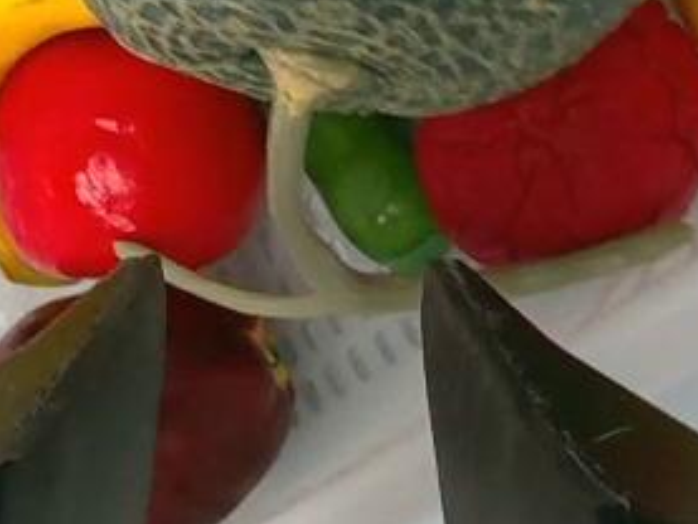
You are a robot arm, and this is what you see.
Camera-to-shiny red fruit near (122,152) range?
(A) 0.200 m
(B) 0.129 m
(A) 0.200 m
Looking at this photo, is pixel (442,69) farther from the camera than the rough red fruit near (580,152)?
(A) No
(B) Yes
(A) No
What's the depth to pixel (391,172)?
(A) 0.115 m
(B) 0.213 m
(B) 0.213 m
